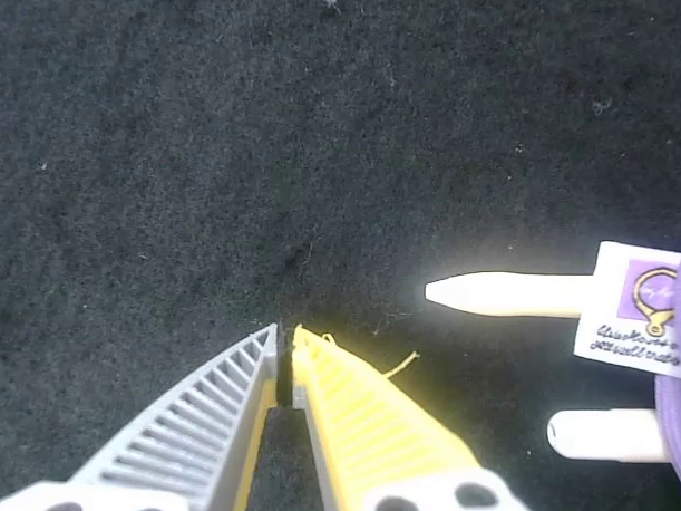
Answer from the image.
point (392, 176) depth	6 inches
viewer distance to point (391, 174)	6 inches
estimated depth of point (251, 237)	6 inches
point (65, 172) z distance from camera	6 inches
distance from camera to point (183, 288)	6 inches
point (79, 102) z distance from camera	6 inches
